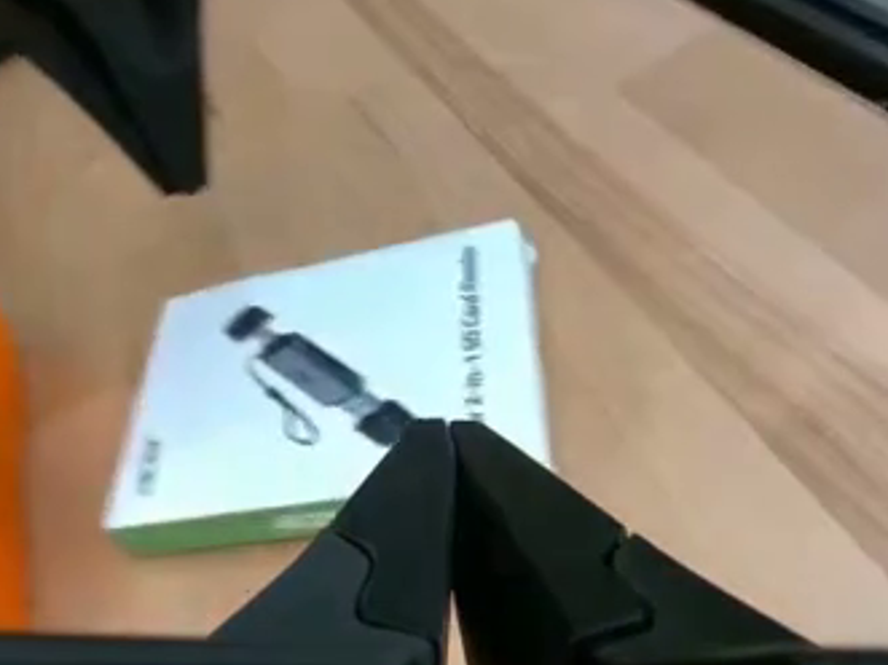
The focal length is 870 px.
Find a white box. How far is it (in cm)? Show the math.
Pixel: (355, 341)
Endpoints: (127, 440), (539, 348)
Size in the image = sqrt((539 - 127)**2 + (440 - 348)**2) = 422 px
Real size ~ 11.9 cm
Depth = focal length * real size / size in the image = 870 * 11.9 / 422 = 24.5 cm
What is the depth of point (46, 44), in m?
0.230
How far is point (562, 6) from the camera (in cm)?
34.1
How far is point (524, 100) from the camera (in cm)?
31.1
